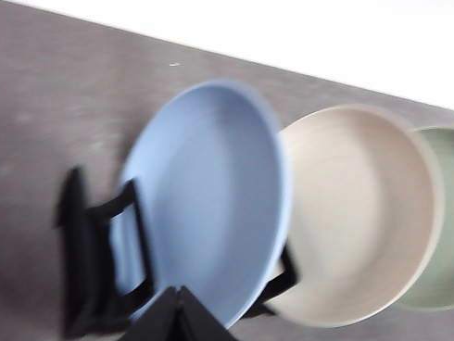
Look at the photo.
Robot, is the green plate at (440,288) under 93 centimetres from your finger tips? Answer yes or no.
Yes
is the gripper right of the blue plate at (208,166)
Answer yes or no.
No
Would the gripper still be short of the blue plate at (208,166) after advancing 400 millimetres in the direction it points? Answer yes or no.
No
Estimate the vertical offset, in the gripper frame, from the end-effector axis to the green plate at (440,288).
15.2 centimetres down
